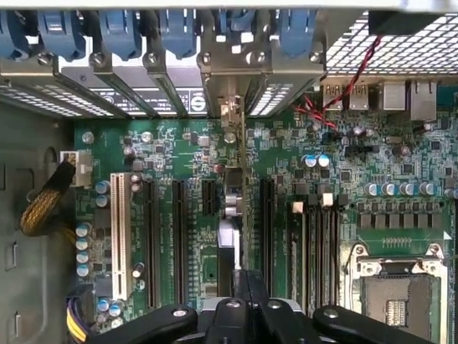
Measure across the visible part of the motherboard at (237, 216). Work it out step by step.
True size ≈ 27.5 cm
Endpoints: (76, 216), (455, 216)
Apparent size = 455 - 76 = 379 px
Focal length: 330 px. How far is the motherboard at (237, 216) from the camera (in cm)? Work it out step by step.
Depth = focal length × true size / apparent size = 330 × 27.5 / 379 = 23.9 cm
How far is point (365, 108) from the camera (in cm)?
21.9
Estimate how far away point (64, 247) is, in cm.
22.9
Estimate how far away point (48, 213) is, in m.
0.17
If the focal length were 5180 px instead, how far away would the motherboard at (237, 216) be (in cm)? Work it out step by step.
Depth = focal length × true size / apparent size = 5180 × 27.5 / 379 = 375.9 cm
